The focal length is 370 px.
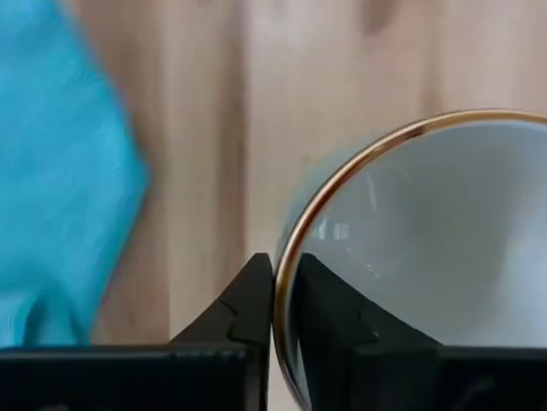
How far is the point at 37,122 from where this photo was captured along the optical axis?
0.187 metres

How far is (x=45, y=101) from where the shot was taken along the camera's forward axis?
7.30 inches

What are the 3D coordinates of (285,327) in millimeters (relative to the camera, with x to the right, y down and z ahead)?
(3, 29, 88)

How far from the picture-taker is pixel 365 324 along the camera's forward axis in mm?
66

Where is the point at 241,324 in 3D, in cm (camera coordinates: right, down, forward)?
(-0.6, 2.1, 6.4)

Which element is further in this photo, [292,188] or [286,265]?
[292,188]

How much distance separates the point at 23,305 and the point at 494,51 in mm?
271

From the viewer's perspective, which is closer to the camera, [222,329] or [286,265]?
[222,329]

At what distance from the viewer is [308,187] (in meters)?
0.200

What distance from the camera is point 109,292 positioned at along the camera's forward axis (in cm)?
20.7

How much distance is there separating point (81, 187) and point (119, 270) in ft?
0.165

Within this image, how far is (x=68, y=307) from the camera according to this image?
19.0 centimetres

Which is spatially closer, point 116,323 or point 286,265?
point 286,265

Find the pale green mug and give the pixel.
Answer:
(458, 251)

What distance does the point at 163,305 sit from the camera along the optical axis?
0.689ft

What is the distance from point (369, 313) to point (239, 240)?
13.9cm

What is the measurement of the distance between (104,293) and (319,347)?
17.0 cm

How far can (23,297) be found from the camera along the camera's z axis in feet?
0.597
